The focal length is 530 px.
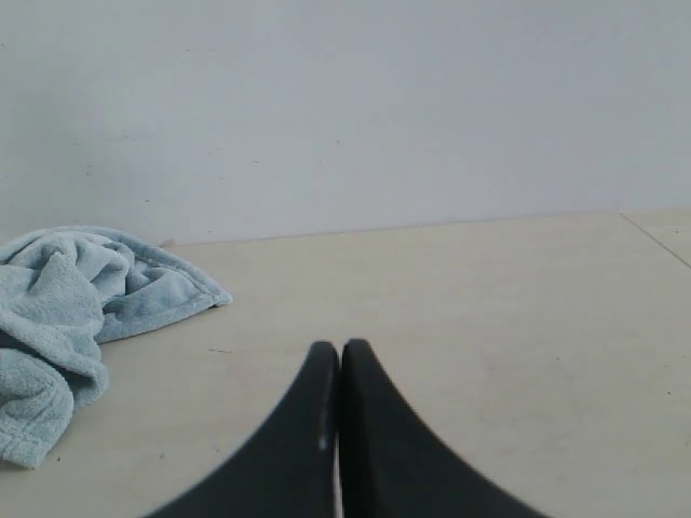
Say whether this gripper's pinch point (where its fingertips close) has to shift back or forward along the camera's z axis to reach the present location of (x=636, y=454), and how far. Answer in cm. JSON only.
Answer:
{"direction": "forward", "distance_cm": 22.3}

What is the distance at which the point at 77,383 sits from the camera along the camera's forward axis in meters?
0.412

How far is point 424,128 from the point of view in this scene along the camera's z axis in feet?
2.112

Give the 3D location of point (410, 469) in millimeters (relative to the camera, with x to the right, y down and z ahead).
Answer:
(9, 30, 70)

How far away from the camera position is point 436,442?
3.07 inches

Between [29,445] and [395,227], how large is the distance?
465 mm

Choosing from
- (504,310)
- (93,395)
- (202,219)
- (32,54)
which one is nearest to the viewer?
(93,395)

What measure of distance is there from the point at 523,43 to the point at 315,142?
0.260 m

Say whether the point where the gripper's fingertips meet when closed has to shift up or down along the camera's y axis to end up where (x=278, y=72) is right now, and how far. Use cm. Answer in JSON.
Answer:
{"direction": "up", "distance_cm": 22.3}

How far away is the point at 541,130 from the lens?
64.6 centimetres

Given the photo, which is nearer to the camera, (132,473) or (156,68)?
(132,473)

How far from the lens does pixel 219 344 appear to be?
496mm

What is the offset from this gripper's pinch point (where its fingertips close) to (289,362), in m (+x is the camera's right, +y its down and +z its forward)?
(-0.046, 0.075, 0.343)

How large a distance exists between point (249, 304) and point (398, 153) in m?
0.262

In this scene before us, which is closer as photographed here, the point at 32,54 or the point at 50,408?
the point at 50,408

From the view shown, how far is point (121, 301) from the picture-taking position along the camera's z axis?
0.512 metres

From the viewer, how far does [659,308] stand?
0.491 meters

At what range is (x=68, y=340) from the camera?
0.402 metres

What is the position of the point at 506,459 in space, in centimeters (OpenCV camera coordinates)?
(10.6, 14.3, 35.0)

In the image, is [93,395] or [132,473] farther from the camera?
[93,395]

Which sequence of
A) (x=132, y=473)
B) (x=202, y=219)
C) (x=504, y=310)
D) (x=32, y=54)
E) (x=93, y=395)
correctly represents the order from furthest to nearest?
(x=202, y=219), (x=32, y=54), (x=504, y=310), (x=93, y=395), (x=132, y=473)

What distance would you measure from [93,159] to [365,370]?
25.59 inches

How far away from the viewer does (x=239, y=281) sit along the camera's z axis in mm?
611

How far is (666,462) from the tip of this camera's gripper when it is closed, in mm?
315

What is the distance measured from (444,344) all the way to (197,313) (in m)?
0.254

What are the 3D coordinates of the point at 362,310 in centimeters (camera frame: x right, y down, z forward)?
(1.8, 7.0, 53.0)

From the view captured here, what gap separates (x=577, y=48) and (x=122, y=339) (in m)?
0.574
